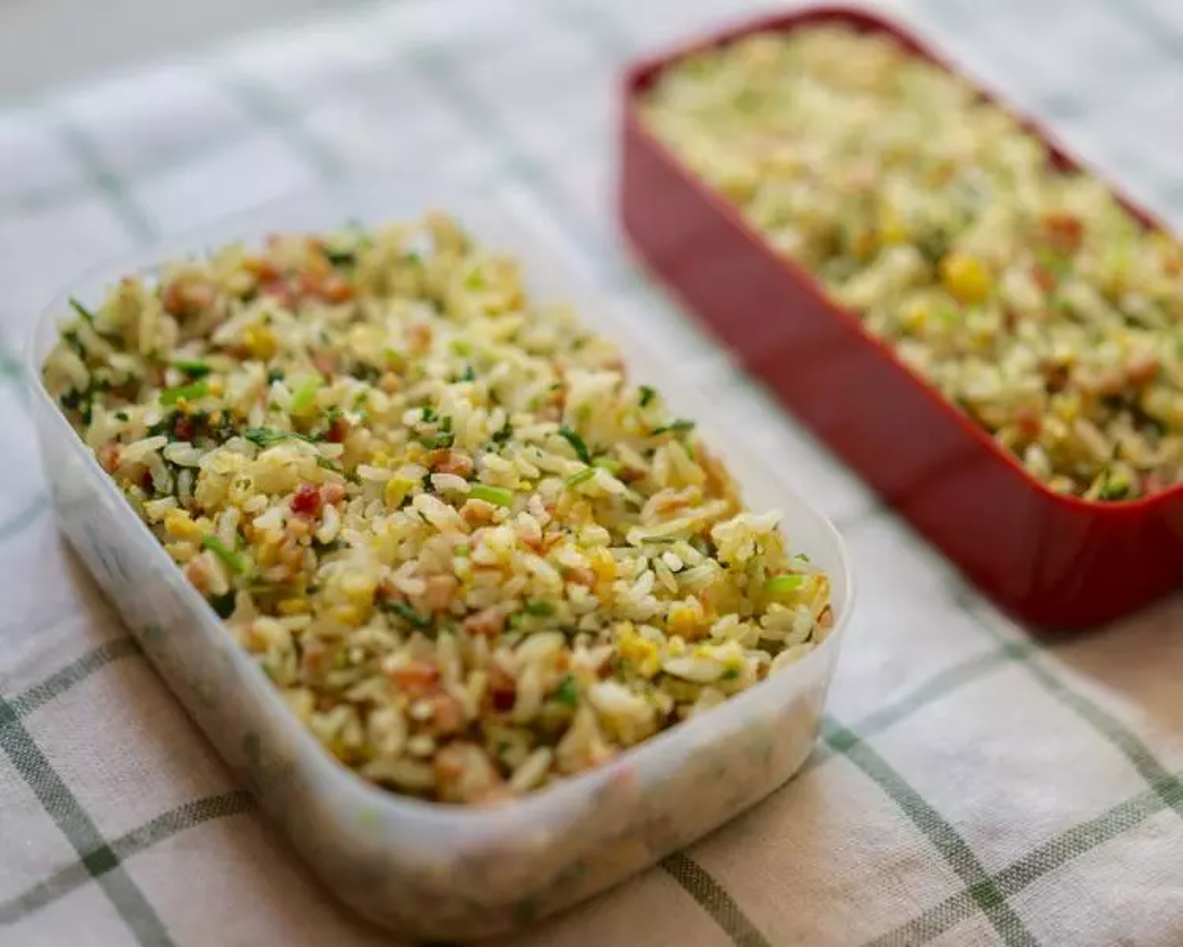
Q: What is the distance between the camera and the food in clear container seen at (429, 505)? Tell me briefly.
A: I'd estimate 43.5cm.
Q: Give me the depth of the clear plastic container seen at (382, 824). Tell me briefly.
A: I'd estimate 39.6cm.
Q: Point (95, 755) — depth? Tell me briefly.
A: Roughly 44.5cm from the viewpoint.
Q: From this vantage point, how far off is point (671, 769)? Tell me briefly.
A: It's roughly 41.1cm from the lens.
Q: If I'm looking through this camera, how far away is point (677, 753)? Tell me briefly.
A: That's 40.9cm.
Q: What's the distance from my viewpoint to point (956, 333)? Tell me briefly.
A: It's 50.1cm away.
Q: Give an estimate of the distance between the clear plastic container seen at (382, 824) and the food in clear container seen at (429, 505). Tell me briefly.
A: They're about 6.4cm apart.
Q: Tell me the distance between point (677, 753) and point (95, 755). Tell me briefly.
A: 11.0cm
